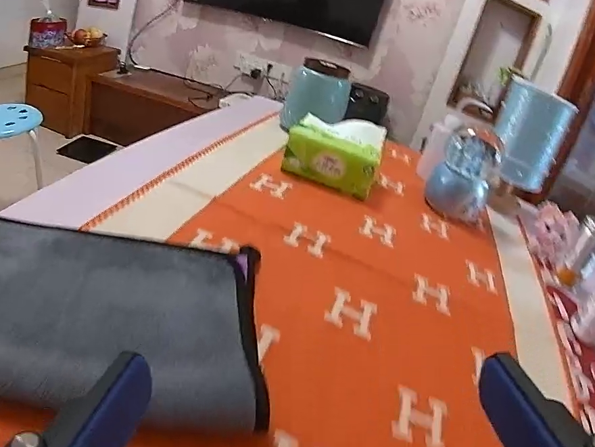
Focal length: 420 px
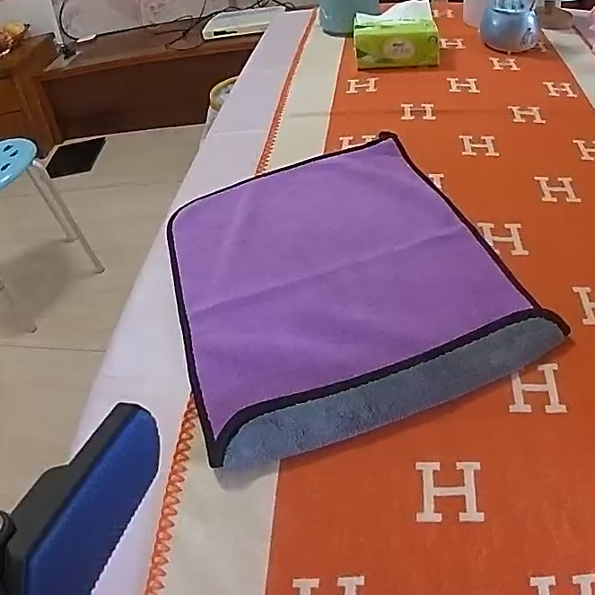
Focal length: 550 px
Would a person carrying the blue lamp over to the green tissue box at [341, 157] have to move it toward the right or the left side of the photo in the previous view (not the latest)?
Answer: Left
